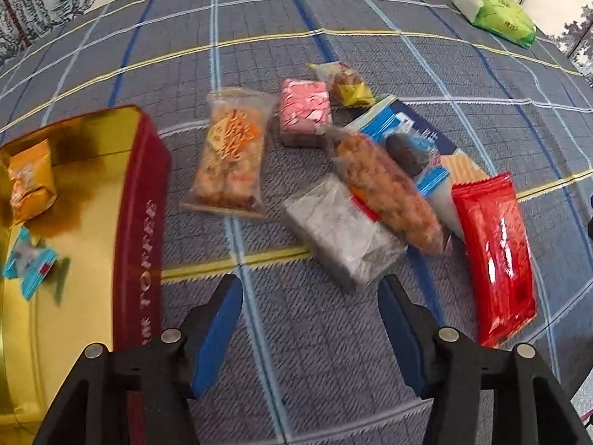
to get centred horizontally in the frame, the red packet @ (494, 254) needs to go left.
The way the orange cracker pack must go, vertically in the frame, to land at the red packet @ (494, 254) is down.
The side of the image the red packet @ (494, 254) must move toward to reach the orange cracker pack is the left.
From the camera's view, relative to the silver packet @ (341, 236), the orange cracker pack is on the left.
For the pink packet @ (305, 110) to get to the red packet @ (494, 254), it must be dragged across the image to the right.
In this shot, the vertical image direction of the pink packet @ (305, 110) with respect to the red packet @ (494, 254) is up.
